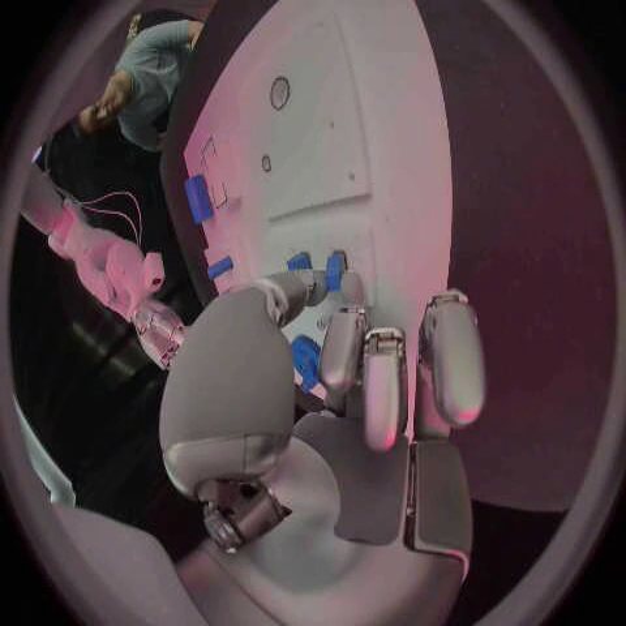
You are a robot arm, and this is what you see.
Where along the depth axis is point <338, 218>, counting from the camera?

Maybe 0.126m.

how far away is point <412, 376> from the camera in this shot

0.140m.

Camera distance of point <414, 352>?

0.131m from the camera.

Need depth of point <327, 213> from the camera.

0.130m from the camera.

how far apart point <327, 213> and point <338, 218>

Just about 0.010m.

